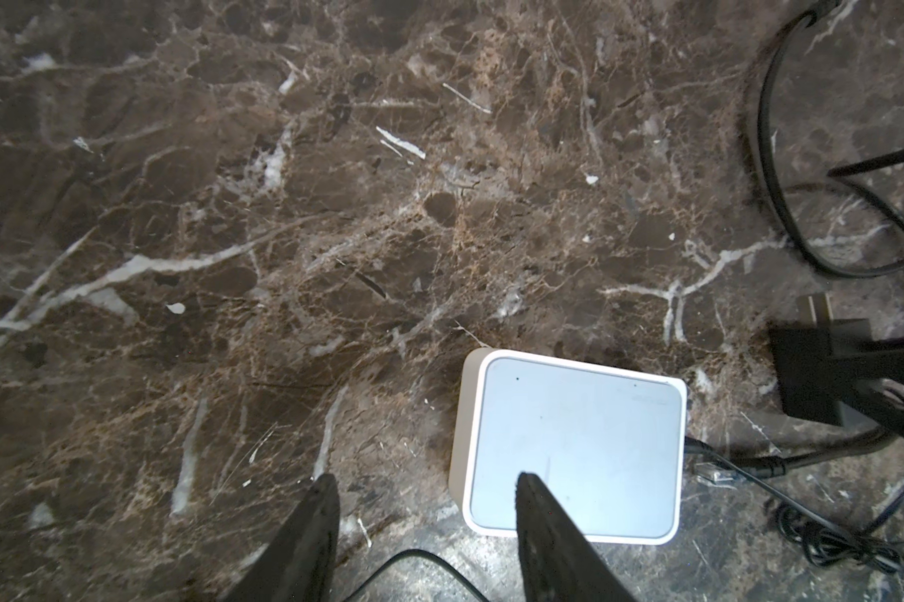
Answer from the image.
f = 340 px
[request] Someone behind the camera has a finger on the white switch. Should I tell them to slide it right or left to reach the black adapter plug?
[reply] right
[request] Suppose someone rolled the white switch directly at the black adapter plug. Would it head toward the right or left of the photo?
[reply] right
